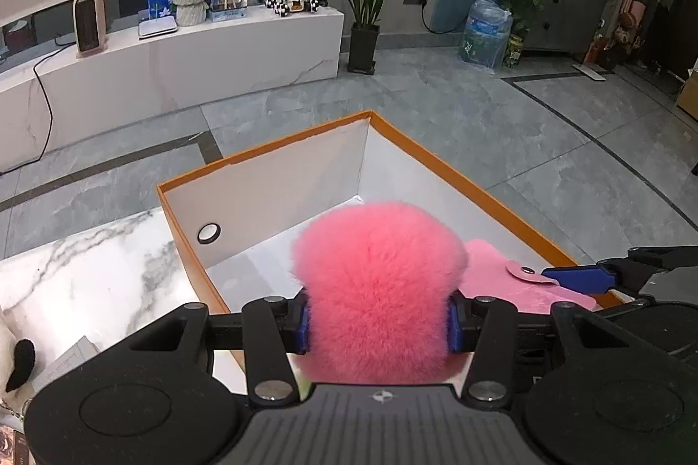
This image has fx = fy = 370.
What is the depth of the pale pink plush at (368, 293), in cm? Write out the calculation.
Actual size ~ 4.8 cm
Opposite edges: (308, 293), (450, 293)
Size in pixels = 450 - 308 = 142 px
Distance = focal length * actual size / size in pixels = 370 * 4.8 / 142 = 12.5 cm
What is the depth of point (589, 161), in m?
1.430
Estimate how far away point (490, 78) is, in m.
1.901
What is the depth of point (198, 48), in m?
1.097
